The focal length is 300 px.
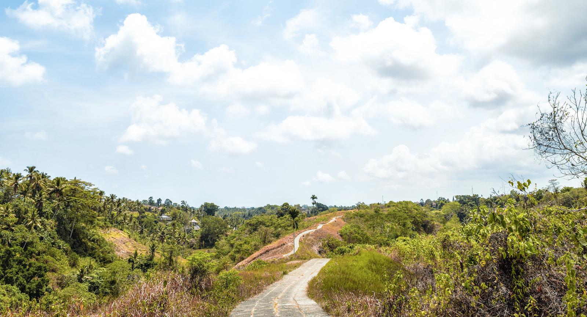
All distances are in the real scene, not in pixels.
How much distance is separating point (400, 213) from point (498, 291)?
6774 centimetres

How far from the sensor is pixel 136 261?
2803 inches

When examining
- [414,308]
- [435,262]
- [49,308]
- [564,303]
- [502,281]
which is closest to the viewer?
[564,303]

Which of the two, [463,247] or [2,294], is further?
[2,294]

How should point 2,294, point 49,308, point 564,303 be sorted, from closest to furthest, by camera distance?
point 564,303
point 49,308
point 2,294

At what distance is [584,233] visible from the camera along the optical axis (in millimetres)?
4434

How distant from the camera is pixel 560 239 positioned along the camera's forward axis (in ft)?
19.5

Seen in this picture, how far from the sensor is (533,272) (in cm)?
589

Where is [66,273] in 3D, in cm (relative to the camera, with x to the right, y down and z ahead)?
(-4147, 2099, 5400)

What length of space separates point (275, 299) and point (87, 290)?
47.6 metres

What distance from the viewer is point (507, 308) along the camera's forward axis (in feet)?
19.3

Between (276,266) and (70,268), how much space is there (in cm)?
5403

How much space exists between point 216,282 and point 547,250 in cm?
1236

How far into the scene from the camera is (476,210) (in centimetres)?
646

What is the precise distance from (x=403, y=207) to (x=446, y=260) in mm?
74530

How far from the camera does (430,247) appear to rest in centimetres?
1608

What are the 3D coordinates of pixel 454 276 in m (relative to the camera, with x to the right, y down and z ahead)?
(3.69, 2.71, 6.75)

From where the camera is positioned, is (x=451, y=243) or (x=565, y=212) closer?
(x=565, y=212)

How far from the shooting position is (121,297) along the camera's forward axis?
351 inches

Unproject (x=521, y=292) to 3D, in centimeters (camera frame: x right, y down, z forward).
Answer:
(442, 260, 571)

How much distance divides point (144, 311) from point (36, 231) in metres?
74.3

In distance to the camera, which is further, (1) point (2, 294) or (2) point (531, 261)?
(1) point (2, 294)

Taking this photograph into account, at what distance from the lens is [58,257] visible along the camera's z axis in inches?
2346
